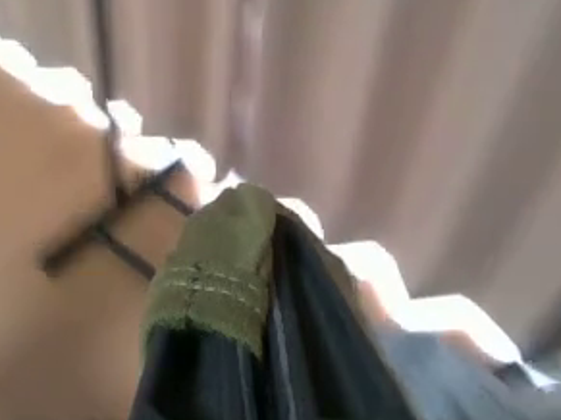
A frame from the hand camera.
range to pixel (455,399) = 0.518 metres.
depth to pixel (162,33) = 1.045 metres.
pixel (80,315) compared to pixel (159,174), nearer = Pixel (80,315).
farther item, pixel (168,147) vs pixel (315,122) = Pixel (168,147).
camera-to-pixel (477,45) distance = 0.837 metres.
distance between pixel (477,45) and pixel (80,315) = 0.735 metres.
